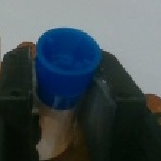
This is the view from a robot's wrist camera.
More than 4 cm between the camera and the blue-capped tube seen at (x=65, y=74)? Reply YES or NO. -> YES
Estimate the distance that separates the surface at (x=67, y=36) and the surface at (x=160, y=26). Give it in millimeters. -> 202 mm
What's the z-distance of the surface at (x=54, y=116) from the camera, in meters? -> 0.086 m
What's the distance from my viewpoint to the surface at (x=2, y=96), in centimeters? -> 7.3 cm
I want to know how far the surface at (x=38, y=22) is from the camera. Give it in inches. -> 10.5 in
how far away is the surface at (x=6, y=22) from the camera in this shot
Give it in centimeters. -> 26.3 cm
